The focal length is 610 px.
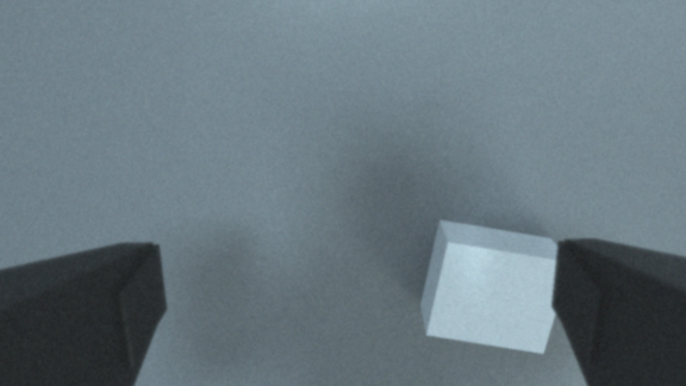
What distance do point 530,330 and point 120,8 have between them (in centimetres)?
16.5

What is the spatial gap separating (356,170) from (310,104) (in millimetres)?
27

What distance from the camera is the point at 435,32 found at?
190 mm

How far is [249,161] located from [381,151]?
44 mm

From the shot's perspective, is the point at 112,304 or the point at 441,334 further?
the point at 441,334

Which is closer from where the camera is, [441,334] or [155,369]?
[441,334]

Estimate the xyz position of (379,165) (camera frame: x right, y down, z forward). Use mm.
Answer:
(12, -9, 202)

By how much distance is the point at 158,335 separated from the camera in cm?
22.3

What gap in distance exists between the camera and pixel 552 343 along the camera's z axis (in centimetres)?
21.9

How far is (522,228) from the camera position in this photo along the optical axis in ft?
0.679

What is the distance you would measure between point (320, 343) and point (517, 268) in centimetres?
7.8

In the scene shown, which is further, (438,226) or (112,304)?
(438,226)

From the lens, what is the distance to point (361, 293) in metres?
0.216

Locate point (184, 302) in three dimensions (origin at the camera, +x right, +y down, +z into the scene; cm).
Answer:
(-5.7, 3.9, 21.9)

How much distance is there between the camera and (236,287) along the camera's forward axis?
21.7 cm

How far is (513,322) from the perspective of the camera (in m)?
0.194

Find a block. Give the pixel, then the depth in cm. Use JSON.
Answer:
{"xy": [490, 287], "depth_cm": 19.0}

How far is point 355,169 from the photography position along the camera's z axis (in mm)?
203
